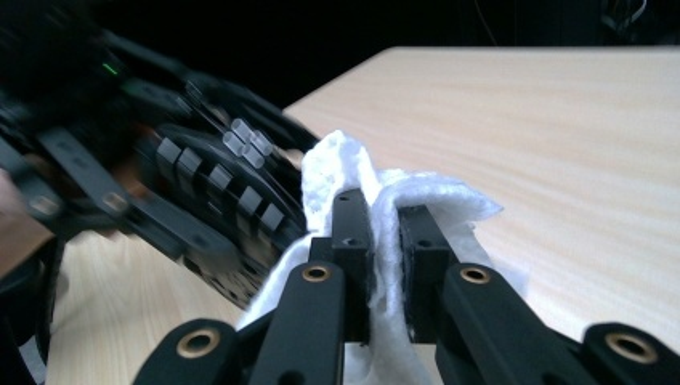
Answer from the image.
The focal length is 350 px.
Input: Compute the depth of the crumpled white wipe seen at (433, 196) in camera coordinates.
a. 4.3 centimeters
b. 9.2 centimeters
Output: b
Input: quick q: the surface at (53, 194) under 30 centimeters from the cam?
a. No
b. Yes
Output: b
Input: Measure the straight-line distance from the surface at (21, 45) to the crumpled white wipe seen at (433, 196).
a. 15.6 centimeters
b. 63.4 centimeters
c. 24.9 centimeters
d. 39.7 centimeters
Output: a
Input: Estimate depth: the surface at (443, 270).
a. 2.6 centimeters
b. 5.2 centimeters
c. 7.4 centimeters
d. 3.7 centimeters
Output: c
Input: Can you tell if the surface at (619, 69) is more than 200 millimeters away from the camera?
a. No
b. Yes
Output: b
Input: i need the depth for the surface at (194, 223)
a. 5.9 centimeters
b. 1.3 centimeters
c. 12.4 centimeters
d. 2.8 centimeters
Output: c
